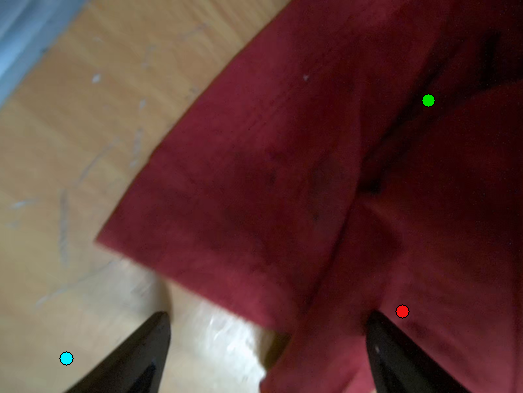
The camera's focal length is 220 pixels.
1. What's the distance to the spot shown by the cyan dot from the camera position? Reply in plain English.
Maybe 92 mm.
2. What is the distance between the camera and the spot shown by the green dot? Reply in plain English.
The spot shown by the green dot sits about 94 mm away.
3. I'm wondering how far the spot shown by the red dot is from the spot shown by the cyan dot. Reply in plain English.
Around 144 mm.
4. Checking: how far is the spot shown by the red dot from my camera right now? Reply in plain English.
Close to 93 mm.
